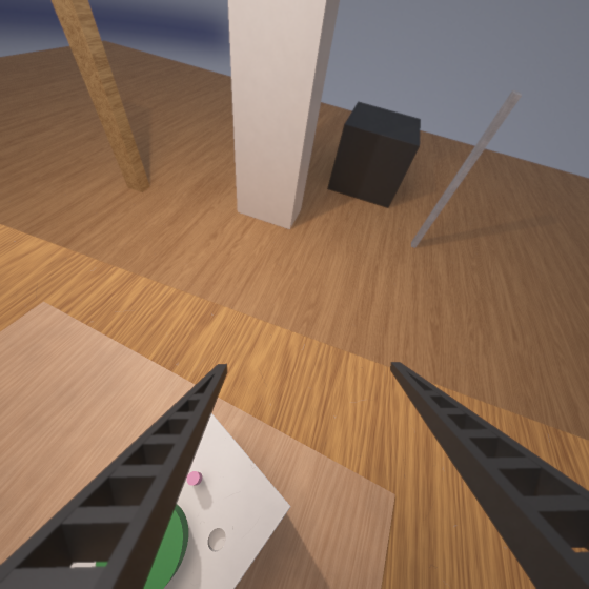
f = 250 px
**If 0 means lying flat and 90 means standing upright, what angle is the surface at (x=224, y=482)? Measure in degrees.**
0

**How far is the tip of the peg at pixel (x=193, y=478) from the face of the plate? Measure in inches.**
0.5

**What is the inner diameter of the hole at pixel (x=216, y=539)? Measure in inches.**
0.4

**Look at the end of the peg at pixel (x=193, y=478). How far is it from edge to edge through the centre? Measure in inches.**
0.3

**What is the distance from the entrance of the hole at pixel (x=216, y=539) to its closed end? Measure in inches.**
0.2

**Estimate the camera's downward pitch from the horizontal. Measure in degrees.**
52

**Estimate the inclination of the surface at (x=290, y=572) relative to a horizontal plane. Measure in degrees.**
0

